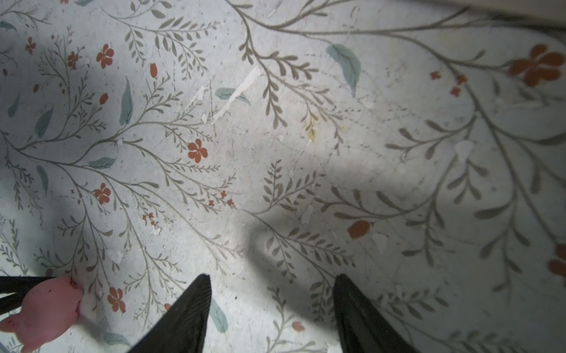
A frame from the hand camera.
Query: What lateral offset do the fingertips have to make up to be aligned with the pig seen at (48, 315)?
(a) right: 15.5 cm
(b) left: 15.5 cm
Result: b
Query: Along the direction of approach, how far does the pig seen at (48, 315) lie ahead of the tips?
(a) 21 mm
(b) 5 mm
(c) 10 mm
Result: a
